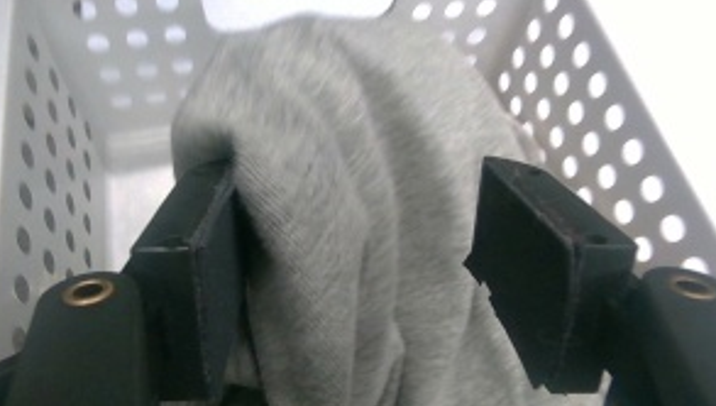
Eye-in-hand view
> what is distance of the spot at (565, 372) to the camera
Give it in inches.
3.4 in
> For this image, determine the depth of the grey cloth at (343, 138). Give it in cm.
11.7 cm
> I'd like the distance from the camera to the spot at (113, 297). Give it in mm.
71 mm
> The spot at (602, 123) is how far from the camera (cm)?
20.1 cm
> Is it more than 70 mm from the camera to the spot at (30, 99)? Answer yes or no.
yes
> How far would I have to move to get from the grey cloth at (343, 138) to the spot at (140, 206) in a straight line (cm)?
14.8 cm
